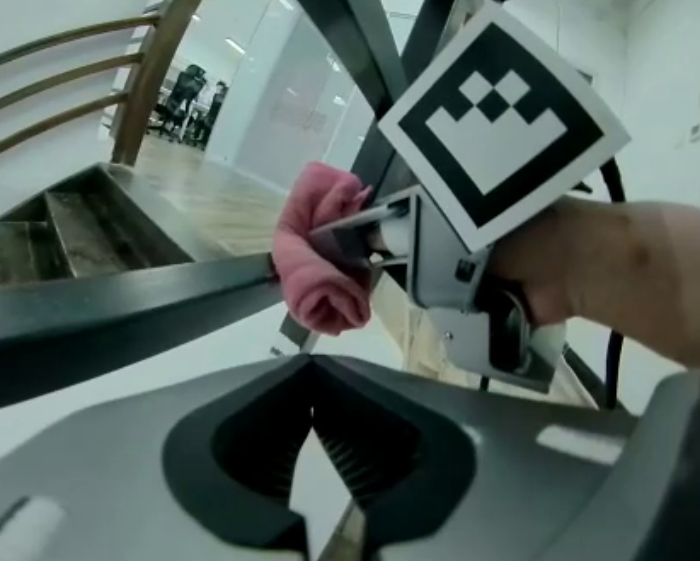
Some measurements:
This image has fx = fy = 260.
Please report how much more distance separates the camera from pixel (232,149) than from pixel (169,260).
[a] 1.79 m
[b] 1.10 m
[c] 0.68 m
[d] 0.42 m
[a]
Need depth of pixel (506,222) from the camera.
[a] 0.03 m
[b] 0.02 m
[c] 0.10 m
[d] 0.06 m
[c]
How far is pixel (256,98) from me, looking through this camera?
[a] 2.25 m
[b] 7.68 m
[c] 14.16 m
[d] 4.16 m
[a]
Tell me how far into the scene pixel (264,159) sits, measured from the camera.
[a] 3.90 m
[b] 2.48 m
[b]
Pixel (310,84): more than 1.5 m from the lens or not?
[a] No
[b] Yes
[b]
Camera distance of pixel (264,63)?
[a] 2.07 m
[b] 3.14 m
[a]
